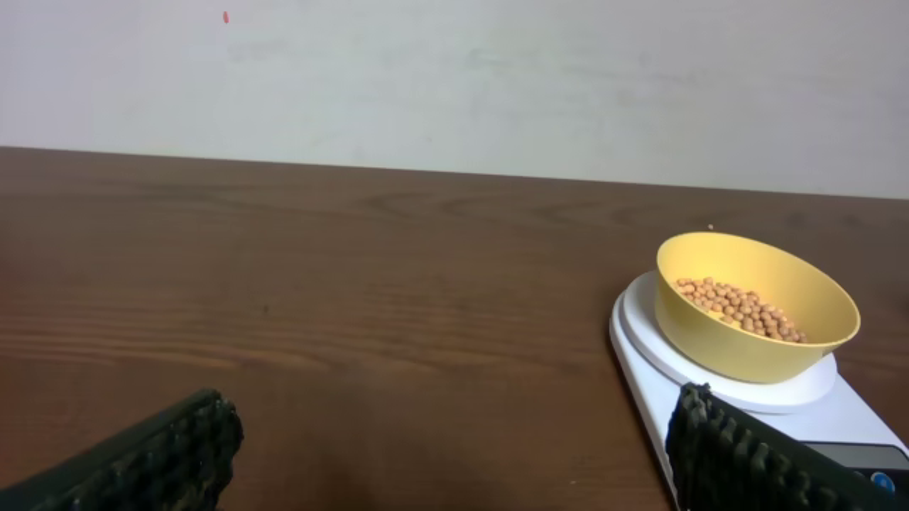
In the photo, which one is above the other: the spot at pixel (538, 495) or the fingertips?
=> The fingertips
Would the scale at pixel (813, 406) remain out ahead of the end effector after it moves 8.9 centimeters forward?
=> Yes
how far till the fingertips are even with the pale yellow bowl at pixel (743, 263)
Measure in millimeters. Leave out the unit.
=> 236
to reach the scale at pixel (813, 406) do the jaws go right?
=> Yes
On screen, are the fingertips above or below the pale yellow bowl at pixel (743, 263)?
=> Below
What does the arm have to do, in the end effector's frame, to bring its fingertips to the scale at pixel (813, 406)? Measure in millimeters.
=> right 225, down 141, forward 148
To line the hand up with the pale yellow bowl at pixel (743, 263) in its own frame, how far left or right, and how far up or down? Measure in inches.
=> right 8.4, down 3.3
